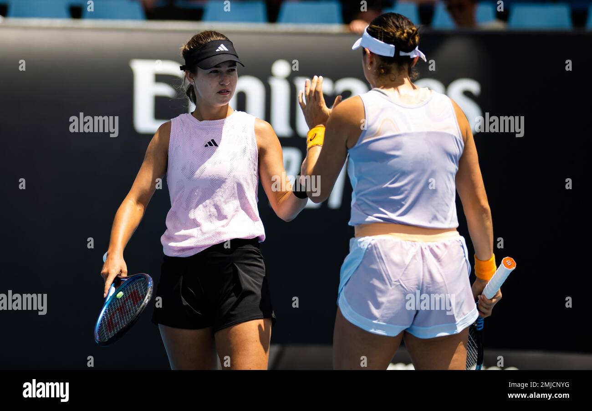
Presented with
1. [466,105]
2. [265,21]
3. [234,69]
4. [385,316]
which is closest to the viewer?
[385,316]

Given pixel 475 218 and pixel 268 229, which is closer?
pixel 475 218

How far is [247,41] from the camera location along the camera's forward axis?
916cm

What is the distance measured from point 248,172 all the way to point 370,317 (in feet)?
3.73

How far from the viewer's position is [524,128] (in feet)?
30.1

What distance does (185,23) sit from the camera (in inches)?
384

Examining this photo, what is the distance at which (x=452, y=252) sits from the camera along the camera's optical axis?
15.8ft

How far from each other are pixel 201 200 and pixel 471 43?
4020 millimetres

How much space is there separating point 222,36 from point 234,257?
993 millimetres

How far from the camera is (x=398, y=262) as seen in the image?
471cm

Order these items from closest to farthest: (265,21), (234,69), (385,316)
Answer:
1. (385,316)
2. (234,69)
3. (265,21)

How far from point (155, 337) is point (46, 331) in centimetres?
68

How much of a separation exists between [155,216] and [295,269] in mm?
937

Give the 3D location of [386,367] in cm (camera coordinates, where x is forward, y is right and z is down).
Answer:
(491, 30, 54)

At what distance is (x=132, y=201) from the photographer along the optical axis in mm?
5797

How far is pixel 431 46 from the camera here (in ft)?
30.1

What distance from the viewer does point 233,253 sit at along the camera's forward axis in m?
5.54

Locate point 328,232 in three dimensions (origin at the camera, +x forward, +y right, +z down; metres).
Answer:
(9.28, 0.20, 0.17)

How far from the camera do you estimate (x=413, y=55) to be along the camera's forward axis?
5023 millimetres

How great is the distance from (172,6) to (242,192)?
677 cm

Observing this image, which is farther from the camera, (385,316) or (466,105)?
(466,105)

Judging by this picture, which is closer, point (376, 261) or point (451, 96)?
point (376, 261)
